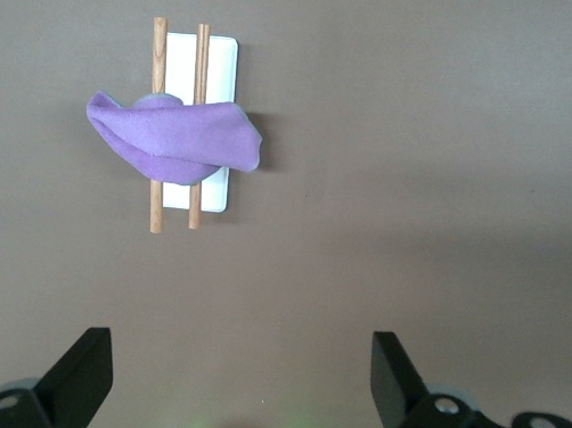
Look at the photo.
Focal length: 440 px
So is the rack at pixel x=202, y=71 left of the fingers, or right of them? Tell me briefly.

Left, as far as I can tell.

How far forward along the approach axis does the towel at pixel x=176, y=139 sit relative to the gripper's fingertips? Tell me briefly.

The towel at pixel x=176, y=139: 32.7cm.

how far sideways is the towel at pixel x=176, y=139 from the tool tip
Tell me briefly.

Roughly 9.4cm to the left.

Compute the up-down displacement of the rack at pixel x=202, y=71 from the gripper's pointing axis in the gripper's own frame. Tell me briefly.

Moving 16.7cm up aligns it.

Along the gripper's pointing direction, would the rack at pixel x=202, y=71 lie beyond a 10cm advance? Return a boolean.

true

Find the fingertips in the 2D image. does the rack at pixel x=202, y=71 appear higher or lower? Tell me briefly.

The rack at pixel x=202, y=71 is higher in the 2D image.

